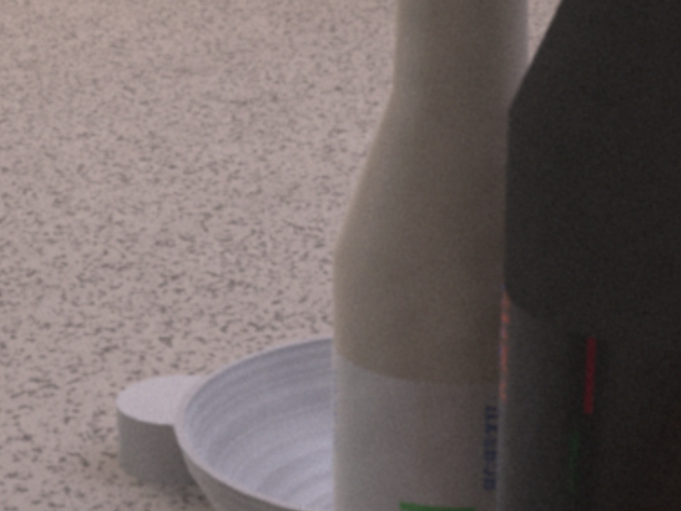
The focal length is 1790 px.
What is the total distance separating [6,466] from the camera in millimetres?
641

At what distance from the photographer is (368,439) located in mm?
425

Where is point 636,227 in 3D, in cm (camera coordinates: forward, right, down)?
(33.0, 5.4, -0.5)

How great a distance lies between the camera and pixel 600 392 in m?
0.34

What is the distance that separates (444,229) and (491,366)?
34mm

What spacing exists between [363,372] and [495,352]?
0.03 meters

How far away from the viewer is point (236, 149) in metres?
1.07

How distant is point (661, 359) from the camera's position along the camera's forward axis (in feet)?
1.10

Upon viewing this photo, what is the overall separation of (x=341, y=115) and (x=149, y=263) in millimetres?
318

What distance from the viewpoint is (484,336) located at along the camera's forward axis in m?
0.41

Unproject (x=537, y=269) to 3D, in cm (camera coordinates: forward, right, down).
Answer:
(34.9, 3.8, 0.3)

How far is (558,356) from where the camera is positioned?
0.35m

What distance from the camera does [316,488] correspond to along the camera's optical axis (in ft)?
2.01
